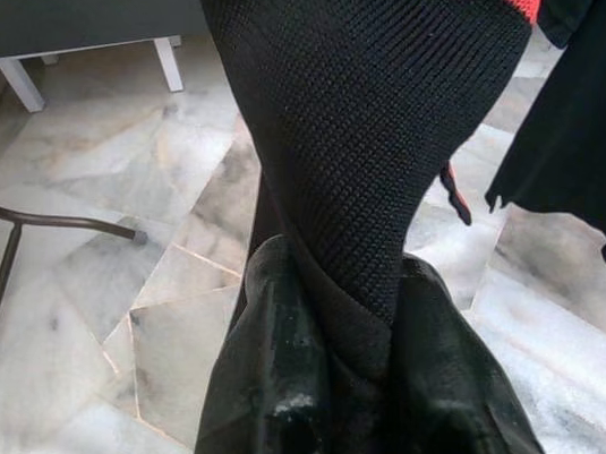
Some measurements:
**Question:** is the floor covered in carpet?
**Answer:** no, it's hard stone-look flooring.

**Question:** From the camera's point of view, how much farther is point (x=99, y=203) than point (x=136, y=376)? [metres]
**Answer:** How much farther point (x=99, y=203) is than point (x=136, y=376) from the camera: 0.245 m.

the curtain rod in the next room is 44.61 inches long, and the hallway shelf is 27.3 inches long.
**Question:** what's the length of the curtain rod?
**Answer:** the curtain rod is 44.61 inches long.

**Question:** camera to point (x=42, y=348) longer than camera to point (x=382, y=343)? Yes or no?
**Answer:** Yes

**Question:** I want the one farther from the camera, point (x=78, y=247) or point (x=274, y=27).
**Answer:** Of point (x=78, y=247) and point (x=274, y=27), the one with the larger depth is point (x=78, y=247).

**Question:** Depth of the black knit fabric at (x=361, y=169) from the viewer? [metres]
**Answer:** The photo places the black knit fabric at (x=361, y=169) at a depth of 0.062 m.

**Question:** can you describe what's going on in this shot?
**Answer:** a dark gripper at the bottom is holding a piece of black ribbed fabric up above a marble-look floor. there's more dark fabric with a ragged edge on the right, plus a bit of red at the top. over on the left you can see a thin brown metal leg and some white furniture legs.

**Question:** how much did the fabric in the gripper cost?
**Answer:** there's no way to tell its price from the photo.

